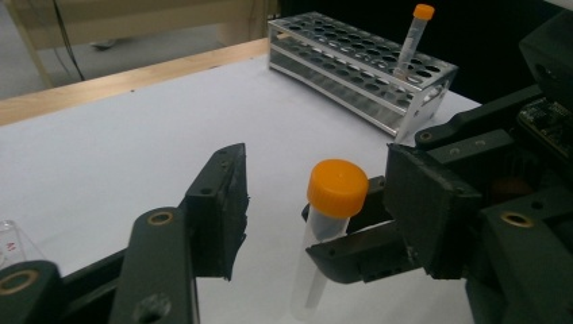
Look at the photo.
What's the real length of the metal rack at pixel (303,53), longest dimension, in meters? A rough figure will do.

My estimate is 0.25 m.

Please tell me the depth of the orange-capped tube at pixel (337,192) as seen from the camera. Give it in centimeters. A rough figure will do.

Around 10 cm.

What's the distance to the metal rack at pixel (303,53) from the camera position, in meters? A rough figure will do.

It's roughly 0.42 m from the lens.

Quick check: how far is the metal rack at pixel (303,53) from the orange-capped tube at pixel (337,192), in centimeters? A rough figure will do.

Best guess: 36 cm.

